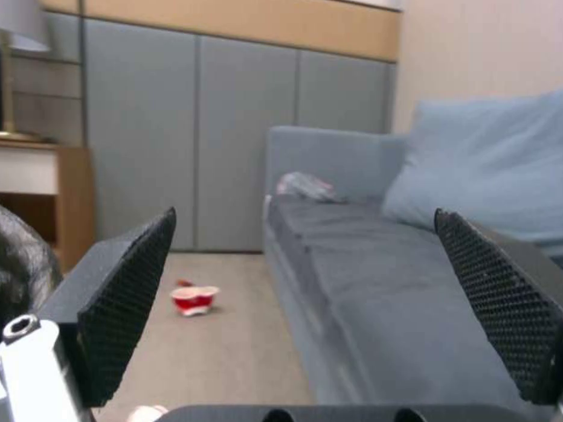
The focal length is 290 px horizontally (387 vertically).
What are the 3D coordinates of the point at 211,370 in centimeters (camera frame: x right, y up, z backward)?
(-19.1, -32.5, -79.4)

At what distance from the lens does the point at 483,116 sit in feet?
2.979

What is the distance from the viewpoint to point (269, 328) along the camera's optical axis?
1.014 meters

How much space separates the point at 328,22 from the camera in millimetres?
1705

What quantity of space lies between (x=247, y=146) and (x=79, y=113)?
0.892 meters

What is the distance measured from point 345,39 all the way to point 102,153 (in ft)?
4.745

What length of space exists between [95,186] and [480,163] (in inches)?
69.47

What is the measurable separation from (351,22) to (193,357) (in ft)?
5.226

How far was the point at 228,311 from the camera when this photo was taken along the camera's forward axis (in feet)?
3.626

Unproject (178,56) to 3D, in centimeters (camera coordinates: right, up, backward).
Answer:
(-55.5, 62.6, -157.8)

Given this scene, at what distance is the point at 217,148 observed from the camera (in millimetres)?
1673

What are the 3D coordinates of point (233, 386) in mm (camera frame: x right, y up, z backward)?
(-123, -337, -752)

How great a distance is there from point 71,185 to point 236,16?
1.062 m

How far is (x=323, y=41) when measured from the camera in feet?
5.615

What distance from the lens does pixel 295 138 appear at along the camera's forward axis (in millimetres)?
1581

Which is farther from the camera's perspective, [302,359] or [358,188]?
[358,188]

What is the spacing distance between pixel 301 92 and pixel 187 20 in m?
0.684

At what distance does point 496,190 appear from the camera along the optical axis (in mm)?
787

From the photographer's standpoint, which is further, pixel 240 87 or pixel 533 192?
pixel 240 87

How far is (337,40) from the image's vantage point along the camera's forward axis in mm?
1723
